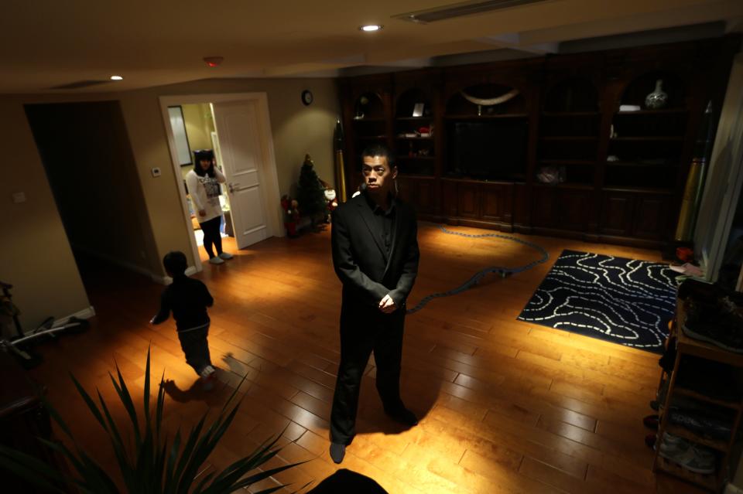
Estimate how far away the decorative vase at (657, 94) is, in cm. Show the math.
Edges: (662, 80), (645, 106)
True size ≈ 38.0 cm
Size in pixels = sqrt((662 - 645)^2 + (106 - 80)^2) = 31 px
Focal length ≈ 410 px
Distance from the camera = focal length * true size / size in pixels = 410 * 38.0 / 31 = 502.6 cm
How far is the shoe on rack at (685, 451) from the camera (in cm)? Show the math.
Edges: (660, 444), (716, 467)
True size ≈ 32.1 cm
Size in pixels = sqrt((716 - 660)^2 + (467 - 444)^2) = 61 px
Distance from the camera = focal length * true size / size in pixels = 410 * 32.1 / 61 = 215.8 cm
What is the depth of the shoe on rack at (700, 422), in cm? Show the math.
Edges: (669, 413), (730, 433)
True size ≈ 32.2 cm
Size in pixels = sqrt((730 - 669)^2 + (433 - 413)^2) = 64 px
Distance from the camera = focal length * true size / size in pixels = 410 * 32.2 / 64 = 206.3 cm
